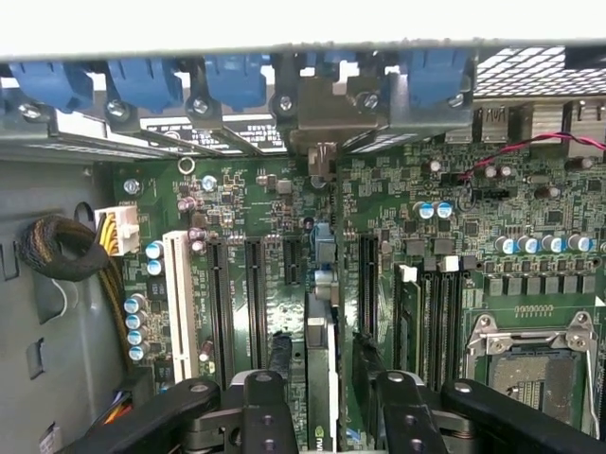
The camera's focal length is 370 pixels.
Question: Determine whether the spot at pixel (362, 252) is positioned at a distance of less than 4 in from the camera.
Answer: no

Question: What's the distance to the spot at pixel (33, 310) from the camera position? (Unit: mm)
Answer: Roughly 149 mm from the viewpoint.

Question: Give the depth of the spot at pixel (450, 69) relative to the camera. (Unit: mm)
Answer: Somewhere near 76 mm.

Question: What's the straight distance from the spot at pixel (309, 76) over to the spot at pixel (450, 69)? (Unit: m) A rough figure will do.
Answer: I get 0.03 m.

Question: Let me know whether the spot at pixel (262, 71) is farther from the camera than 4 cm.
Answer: yes

